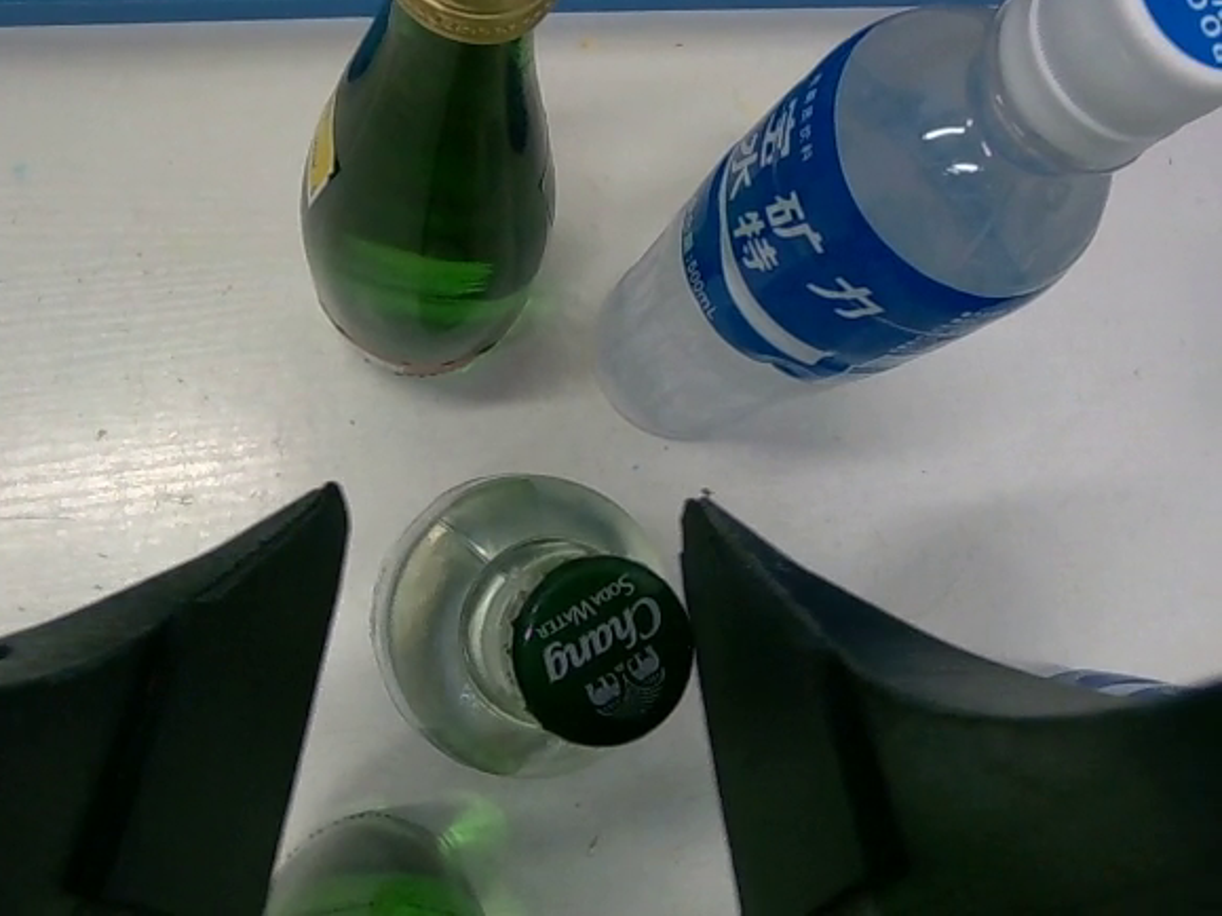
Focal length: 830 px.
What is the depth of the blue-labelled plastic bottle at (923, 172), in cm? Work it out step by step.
Physical size ~ 5.9 cm
Edges: (859, 32), (991, 320)
Apparent size = sqrt((991 - 859)**2 + (320 - 32)**2) = 317 px
Distance = focal length * physical size / apparent size = 830 * 5.9 / 317 = 15.4 cm
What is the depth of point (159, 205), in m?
0.28
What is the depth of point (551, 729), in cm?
11.3
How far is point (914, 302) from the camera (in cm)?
15.4
